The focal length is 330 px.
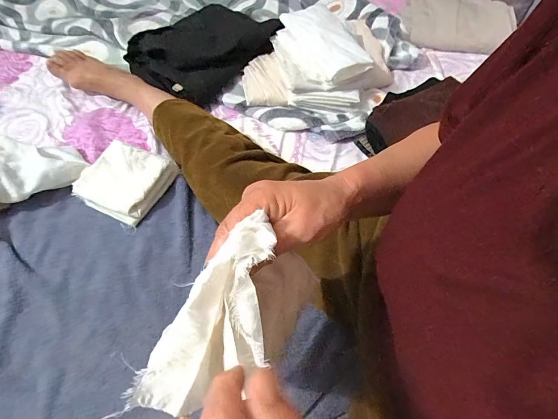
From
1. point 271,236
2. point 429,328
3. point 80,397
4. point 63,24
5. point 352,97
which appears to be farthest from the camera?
point 63,24

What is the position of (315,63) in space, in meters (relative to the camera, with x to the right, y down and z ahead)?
(0.069, -0.282, 0.635)

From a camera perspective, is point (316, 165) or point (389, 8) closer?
point (316, 165)

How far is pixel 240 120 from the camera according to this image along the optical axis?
2.332 ft

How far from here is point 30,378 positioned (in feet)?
1.416

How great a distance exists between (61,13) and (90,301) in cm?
83.9

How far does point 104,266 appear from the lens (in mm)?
518

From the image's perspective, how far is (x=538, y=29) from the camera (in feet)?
0.691

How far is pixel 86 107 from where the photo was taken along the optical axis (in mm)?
715

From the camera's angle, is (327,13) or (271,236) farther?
(327,13)

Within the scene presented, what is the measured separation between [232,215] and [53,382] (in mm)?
385

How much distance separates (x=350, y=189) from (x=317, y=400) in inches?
11.43

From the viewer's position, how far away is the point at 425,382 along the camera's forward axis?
376 millimetres

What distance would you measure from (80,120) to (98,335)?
464 mm

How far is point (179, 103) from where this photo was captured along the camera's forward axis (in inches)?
25.47

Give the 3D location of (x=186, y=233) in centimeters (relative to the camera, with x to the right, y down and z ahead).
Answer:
(-15.5, 3.9, 55.6)

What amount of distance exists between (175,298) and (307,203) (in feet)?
1.074

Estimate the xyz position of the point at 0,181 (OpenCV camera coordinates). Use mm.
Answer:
(-446, -46, 521)

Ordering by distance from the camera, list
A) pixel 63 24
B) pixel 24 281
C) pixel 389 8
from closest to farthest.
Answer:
pixel 24 281
pixel 63 24
pixel 389 8

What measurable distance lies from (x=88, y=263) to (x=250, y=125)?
399 mm

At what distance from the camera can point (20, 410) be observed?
41.0 cm

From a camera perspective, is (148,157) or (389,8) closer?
(148,157)

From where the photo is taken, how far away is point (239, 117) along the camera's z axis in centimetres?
71.2
